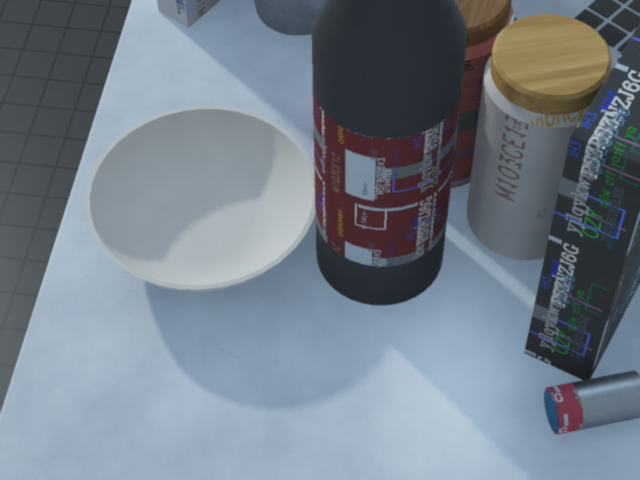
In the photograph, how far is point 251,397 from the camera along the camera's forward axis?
0.753 metres

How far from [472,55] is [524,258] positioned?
13.1cm

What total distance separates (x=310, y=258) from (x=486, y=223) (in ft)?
0.351

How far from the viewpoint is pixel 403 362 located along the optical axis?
2.511 feet

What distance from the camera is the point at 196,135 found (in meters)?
0.841

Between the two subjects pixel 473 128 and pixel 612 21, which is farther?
pixel 612 21

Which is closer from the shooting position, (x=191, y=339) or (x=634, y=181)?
(x=634, y=181)

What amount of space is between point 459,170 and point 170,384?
218 millimetres

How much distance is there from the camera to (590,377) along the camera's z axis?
2.471 ft

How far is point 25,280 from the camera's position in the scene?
74.60 inches

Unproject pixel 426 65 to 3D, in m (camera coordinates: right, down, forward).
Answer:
(0.050, -0.082, 0.636)

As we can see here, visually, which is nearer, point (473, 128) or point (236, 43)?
point (473, 128)

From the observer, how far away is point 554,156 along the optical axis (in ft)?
2.367

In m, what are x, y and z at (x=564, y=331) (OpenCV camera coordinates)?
(0.132, 0.050, 0.731)

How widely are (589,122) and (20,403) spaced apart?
0.351 m

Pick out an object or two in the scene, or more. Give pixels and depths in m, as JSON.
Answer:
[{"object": "battery", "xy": [593, 402], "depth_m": 0.721}]

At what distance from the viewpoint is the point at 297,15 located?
0.898m

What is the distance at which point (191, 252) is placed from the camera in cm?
80.7
